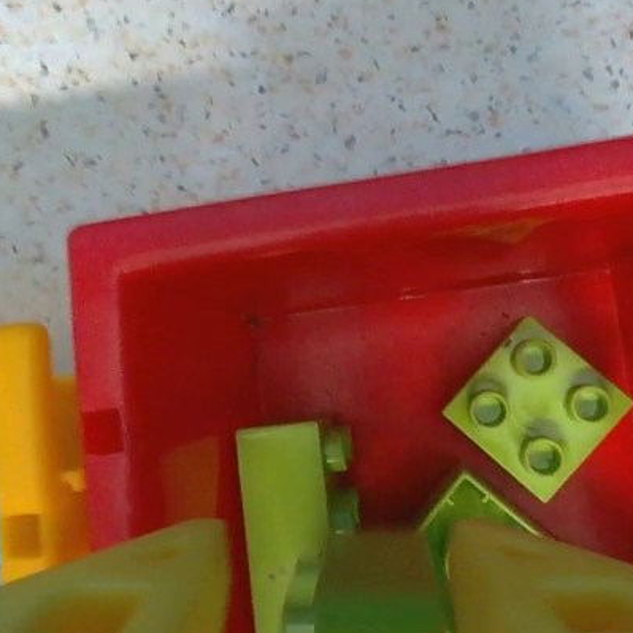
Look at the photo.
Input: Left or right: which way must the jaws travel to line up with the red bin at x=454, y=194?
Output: I'd say right.
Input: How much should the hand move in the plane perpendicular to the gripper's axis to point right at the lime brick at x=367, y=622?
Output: It needs 0.4 cm to the right and 0.0 cm down.
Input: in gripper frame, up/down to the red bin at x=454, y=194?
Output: Move 4.7 cm up.
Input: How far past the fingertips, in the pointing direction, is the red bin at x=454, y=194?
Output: 2.7 cm ahead.
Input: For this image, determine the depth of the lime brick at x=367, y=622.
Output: 8.2 cm or so.
